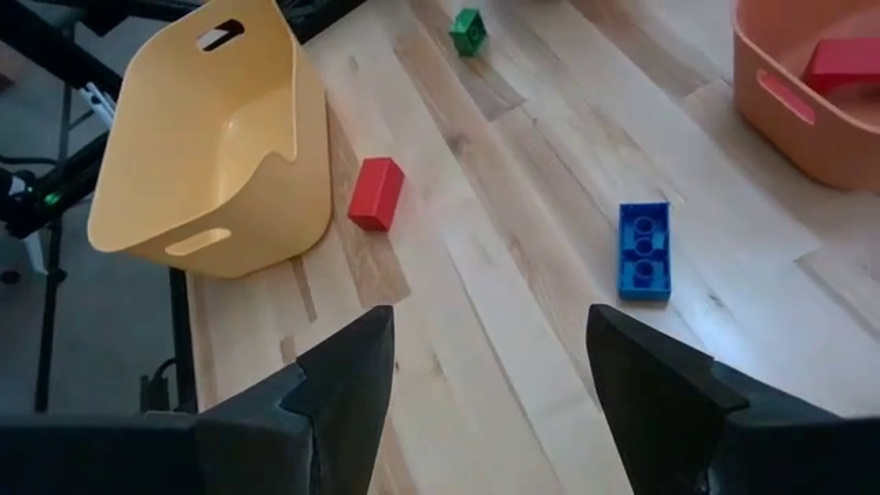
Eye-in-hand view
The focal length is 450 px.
- Which direction, right or left, is a sideways-moving arm going if it passes over the blue block at (642, 249) before the small green block at (469, 29)? Answer in JSON.
- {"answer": "left"}
- If the small green block at (469, 29)'s image x-coordinate (increasing rightward) were mistakenly reported using the blue block at (642, 249)'s, would the value be too small or too large? Answer in JSON.
- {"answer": "too large"}
